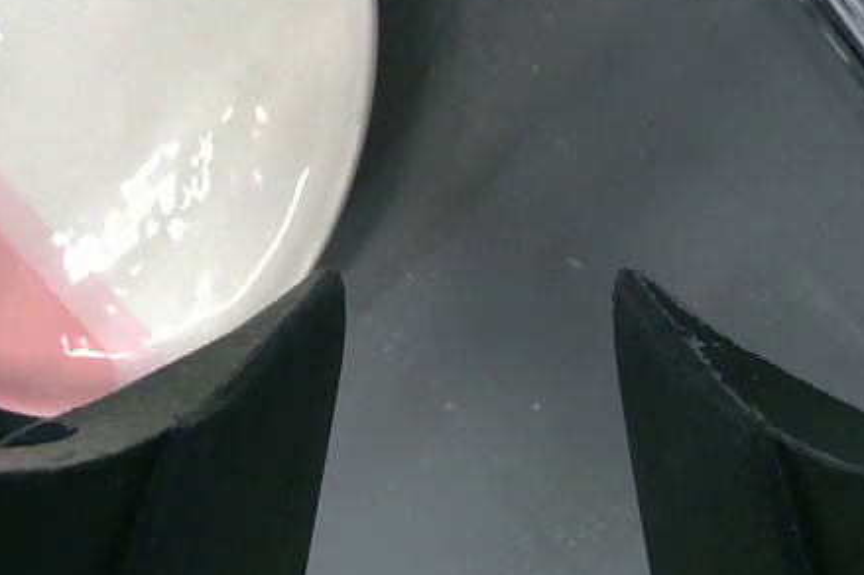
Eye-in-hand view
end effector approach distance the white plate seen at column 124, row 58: 3.0 inches
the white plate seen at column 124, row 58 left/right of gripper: Left
